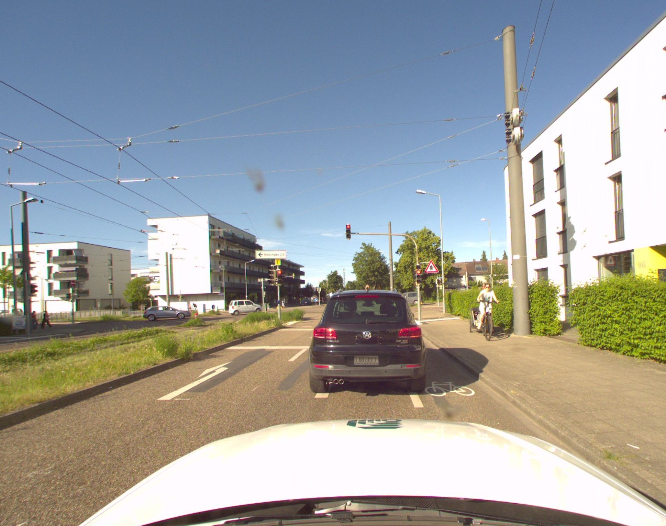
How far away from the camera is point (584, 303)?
752 cm

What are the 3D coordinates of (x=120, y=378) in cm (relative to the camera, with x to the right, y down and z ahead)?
(-382, 209, 638)

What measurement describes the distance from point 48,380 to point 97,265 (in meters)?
73.9

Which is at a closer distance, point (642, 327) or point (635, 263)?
point (642, 327)

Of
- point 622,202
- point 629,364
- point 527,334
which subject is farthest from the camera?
point 622,202

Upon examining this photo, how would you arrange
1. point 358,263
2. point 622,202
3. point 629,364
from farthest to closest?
point 358,263, point 622,202, point 629,364

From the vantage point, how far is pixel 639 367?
5.10 m

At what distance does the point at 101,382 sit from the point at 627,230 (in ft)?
48.4

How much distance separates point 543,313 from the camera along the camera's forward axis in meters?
9.66

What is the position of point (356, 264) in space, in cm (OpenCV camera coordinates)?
(535, 32, 6953)

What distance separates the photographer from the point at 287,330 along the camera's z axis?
15601 millimetres

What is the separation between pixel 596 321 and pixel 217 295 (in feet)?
197

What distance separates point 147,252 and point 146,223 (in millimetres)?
4852

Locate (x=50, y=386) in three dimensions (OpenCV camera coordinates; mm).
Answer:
(-4712, 2074, 6028)

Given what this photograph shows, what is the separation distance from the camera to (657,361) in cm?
560

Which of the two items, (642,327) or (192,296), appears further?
(192,296)

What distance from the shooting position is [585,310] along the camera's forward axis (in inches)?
289

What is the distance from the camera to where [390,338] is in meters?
4.67

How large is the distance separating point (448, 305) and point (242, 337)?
1435 centimetres

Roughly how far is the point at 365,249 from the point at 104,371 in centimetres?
6298

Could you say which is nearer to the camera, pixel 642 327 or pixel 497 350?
pixel 642 327

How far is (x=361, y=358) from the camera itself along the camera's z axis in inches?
181

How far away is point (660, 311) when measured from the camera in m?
5.28
